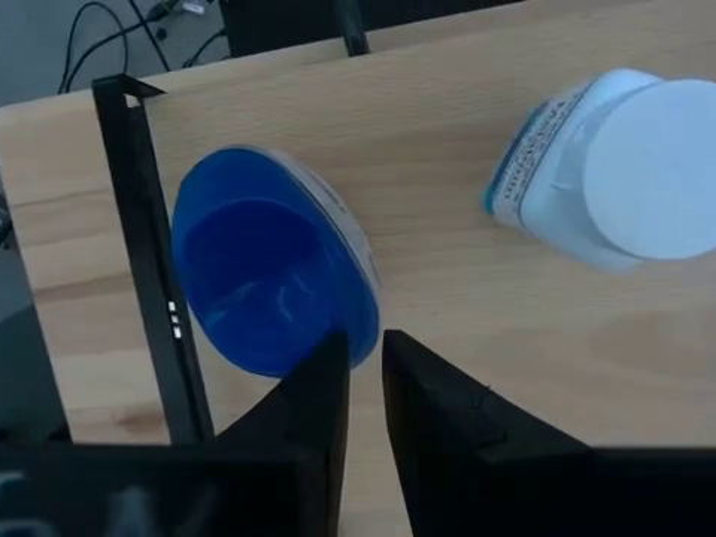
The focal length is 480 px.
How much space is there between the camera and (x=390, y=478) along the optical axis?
21.8 centimetres

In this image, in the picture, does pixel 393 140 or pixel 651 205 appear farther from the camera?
pixel 393 140

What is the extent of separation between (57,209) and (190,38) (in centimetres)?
92.1

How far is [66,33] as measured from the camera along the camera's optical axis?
1.127 m

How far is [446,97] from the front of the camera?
186mm

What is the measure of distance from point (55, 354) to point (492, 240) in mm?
359

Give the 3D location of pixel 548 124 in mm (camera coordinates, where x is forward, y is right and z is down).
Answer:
(149, 57, -43)

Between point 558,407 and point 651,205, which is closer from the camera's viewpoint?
point 651,205

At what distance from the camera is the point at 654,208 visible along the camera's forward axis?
11.0 cm

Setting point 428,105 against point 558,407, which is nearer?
point 428,105

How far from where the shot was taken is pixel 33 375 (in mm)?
1113

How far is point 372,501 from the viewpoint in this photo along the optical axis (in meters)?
0.220

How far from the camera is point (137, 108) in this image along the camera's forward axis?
18.5 cm

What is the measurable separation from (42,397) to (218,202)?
1299 millimetres

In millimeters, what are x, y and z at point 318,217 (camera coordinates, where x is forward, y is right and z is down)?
(117, -10, -12)

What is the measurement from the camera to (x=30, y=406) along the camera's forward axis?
3.709ft

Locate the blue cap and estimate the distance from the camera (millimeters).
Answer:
[339, 321], 116 millimeters

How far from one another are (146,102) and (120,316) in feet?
0.742
